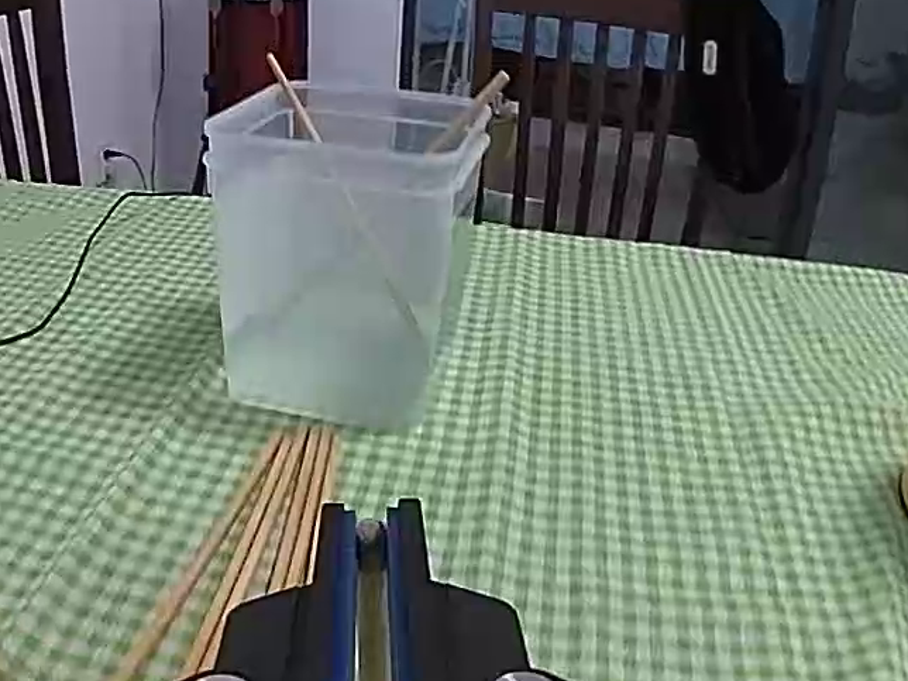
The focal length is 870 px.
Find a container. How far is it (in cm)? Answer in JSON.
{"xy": [343, 231], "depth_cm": 47.2}
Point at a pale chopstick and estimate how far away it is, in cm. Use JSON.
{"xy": [255, 474], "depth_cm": 47.7}
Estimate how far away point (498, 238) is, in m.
0.80
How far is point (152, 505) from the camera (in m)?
0.45
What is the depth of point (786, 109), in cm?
114.3
